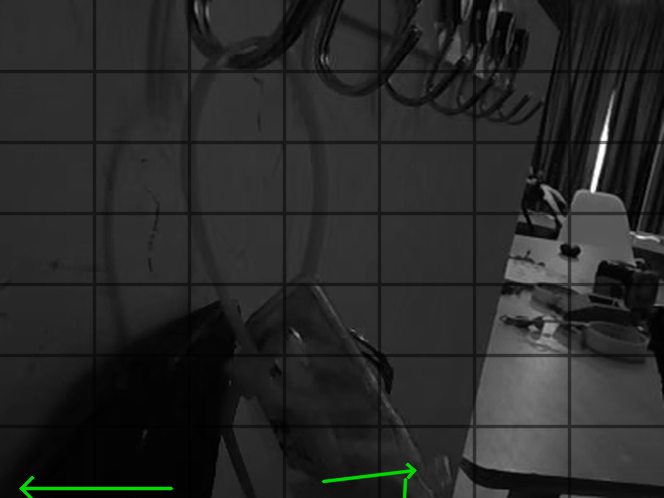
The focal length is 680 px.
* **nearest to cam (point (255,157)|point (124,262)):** point (124,262)
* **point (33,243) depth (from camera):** 8.2 centimetres
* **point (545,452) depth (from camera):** 60.2 centimetres
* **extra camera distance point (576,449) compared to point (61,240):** 53.9 centimetres
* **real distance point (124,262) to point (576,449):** 61.8 centimetres
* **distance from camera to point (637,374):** 83.6 centimetres
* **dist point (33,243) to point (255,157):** 4.8 centimetres
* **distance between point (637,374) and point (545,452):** 30.7 centimetres
